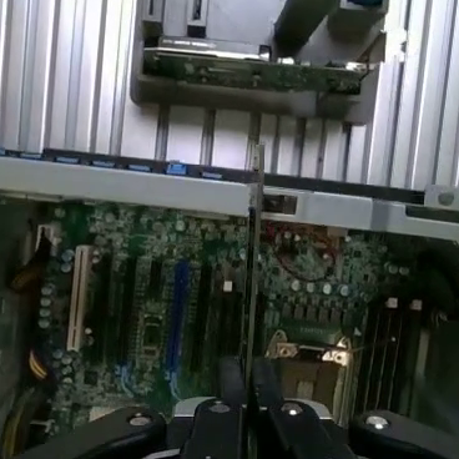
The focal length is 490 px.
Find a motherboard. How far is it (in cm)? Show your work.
Location: (142, 296)
Endpoints: (35, 316), (360, 338)
Size in the image = sqrt((360 - 35)^2 + (338 - 316)^2) = 326 px
Physical size ≈ 27.3 cm
Distance = focal length * physical size / size in the image = 490 * 27.3 / 326 = 41.0 cm
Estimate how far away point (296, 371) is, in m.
0.416
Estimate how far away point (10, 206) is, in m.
0.346
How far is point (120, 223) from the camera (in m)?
0.406
